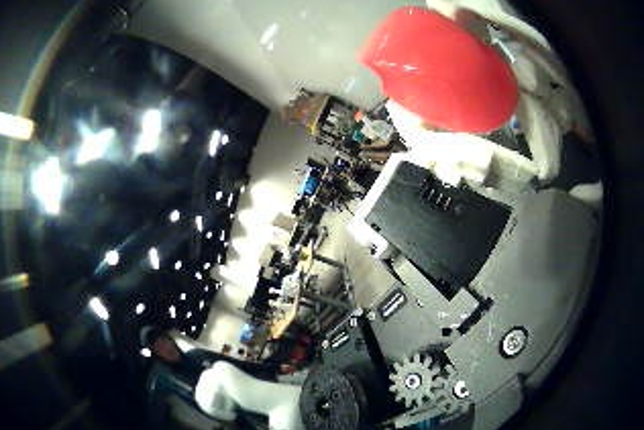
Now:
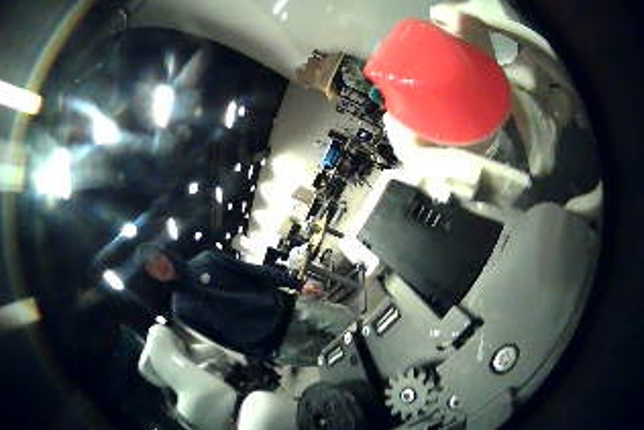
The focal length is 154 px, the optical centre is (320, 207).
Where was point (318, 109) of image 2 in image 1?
[298, 140]
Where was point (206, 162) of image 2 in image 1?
[188, 189]
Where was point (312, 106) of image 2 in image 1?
[292, 138]
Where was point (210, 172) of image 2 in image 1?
[193, 197]
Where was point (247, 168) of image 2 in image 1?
[227, 195]
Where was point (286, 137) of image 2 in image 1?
[265, 165]
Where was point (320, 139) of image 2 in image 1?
[299, 168]
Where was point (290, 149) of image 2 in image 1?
[270, 176]
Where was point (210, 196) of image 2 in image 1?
[191, 224]
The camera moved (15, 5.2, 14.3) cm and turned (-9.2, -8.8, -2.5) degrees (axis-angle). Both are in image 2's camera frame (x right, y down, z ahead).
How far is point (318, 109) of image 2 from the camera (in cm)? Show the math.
Same point in image 1: (298, 140)
Lens distortion: too large to triangulate
Depth by eye ≈ 495.2 cm
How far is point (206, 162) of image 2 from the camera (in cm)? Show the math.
Same point in image 1: (188, 189)
Lens distortion: too large to triangulate
Depth by eye ≈ 362.1 cm
